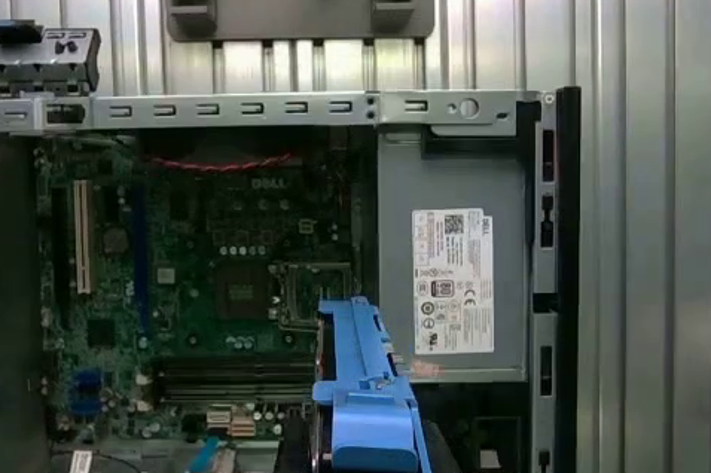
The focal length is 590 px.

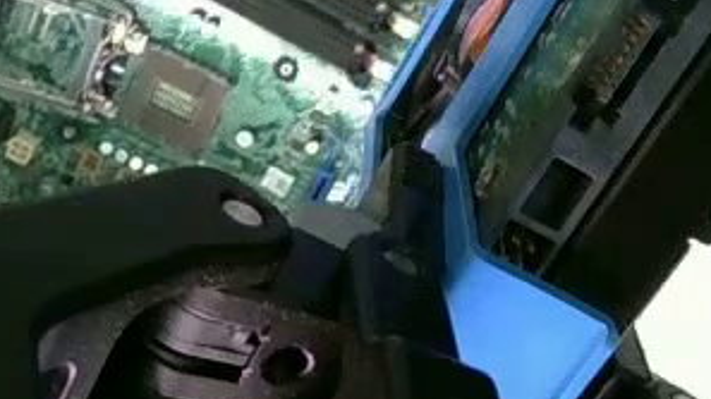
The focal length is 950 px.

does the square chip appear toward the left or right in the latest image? left
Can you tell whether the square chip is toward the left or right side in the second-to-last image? left
